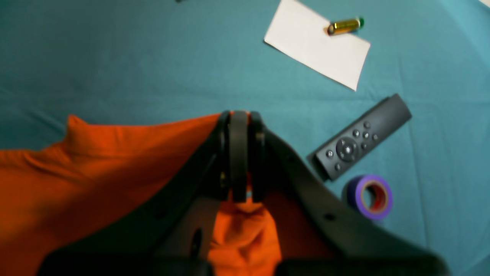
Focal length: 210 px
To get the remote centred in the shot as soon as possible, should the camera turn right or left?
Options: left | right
right
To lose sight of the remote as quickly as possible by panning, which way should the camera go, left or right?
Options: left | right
left
